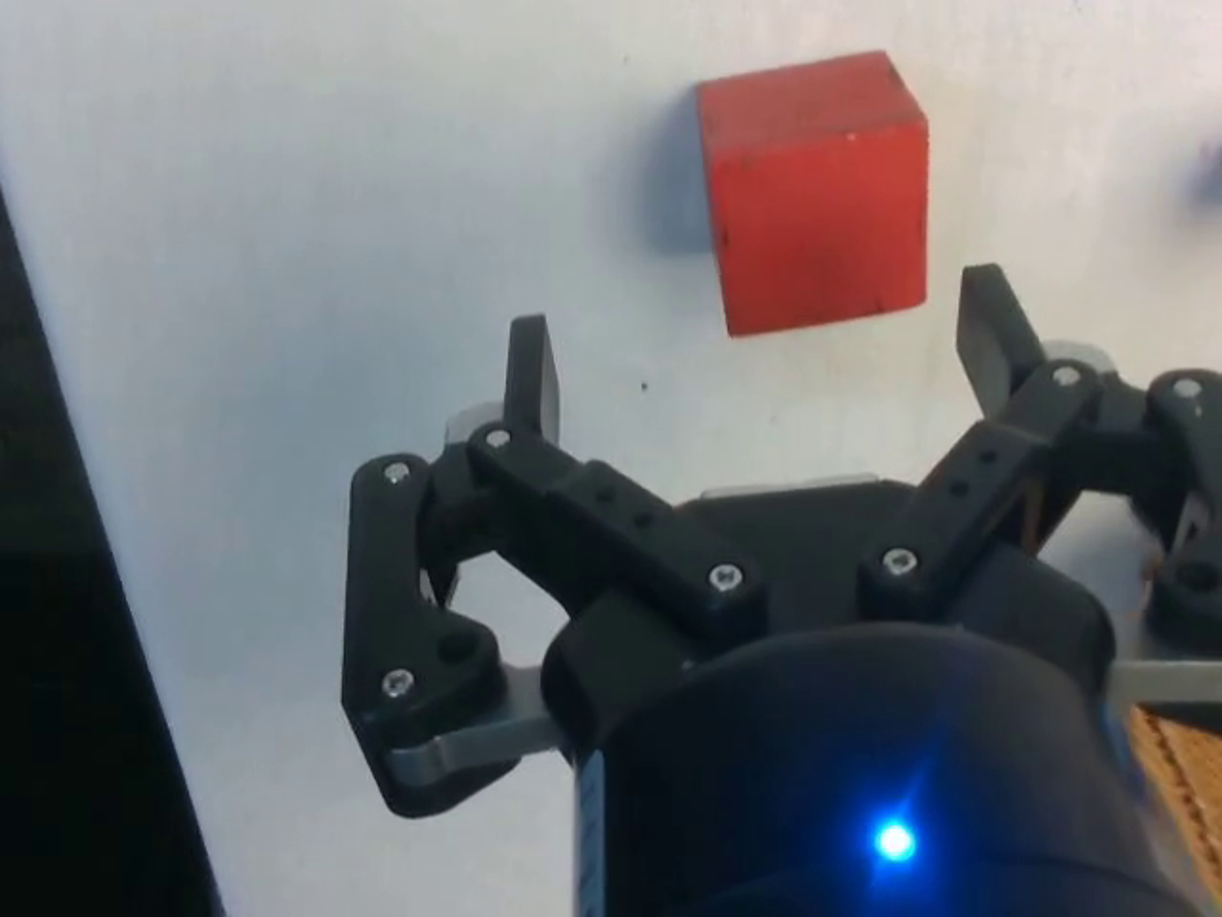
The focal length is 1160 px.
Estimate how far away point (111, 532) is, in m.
0.398
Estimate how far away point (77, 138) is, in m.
0.314
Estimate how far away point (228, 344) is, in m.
0.353
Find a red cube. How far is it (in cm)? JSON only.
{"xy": [812, 190], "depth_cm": 26.9}
